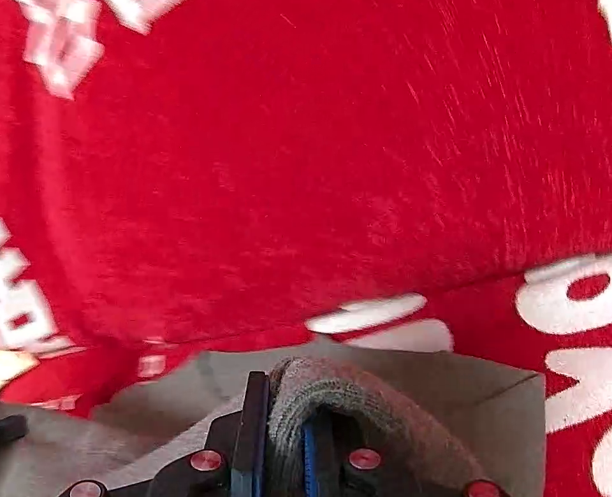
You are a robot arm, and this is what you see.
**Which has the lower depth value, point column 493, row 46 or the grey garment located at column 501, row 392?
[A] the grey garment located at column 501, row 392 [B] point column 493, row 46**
[B]

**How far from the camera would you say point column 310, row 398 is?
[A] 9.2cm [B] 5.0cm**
[A]

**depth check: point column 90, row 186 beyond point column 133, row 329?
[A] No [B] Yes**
[A]

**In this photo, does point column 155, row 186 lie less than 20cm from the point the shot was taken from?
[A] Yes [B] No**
[B]

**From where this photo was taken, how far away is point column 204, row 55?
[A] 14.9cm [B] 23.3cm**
[B]

